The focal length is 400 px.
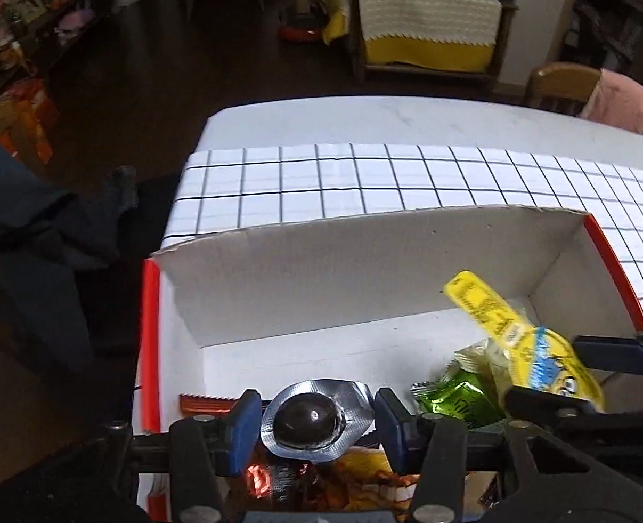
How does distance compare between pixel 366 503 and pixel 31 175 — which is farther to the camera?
pixel 31 175

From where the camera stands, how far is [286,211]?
0.361 meters

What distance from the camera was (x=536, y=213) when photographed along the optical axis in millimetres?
224

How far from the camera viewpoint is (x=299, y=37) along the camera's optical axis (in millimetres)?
2154

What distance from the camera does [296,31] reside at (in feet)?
7.003

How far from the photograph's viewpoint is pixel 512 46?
5.680 ft

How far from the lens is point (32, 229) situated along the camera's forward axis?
20.97 inches

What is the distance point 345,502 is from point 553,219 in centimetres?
21.0

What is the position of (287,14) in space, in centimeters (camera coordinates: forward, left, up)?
(230.6, 21.6, 166.6)

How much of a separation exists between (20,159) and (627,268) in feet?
3.338

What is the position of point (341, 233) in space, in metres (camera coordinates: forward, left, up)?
(0.217, -0.011, 0.015)

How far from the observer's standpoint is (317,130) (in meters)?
0.440

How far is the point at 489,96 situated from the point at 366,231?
2.021 metres

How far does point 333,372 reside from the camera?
268 mm

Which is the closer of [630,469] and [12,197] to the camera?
[630,469]

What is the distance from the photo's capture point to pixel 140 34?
253.2cm

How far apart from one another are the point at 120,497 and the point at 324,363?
22.2cm

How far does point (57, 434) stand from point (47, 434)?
0.141 feet

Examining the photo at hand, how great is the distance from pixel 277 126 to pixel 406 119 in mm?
155

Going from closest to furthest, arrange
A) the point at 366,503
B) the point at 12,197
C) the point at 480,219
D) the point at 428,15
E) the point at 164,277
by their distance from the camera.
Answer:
the point at 366,503, the point at 164,277, the point at 480,219, the point at 12,197, the point at 428,15

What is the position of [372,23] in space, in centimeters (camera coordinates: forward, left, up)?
(159.4, -23.3, 109.8)

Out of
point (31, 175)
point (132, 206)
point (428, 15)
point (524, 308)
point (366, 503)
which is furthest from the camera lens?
point (428, 15)
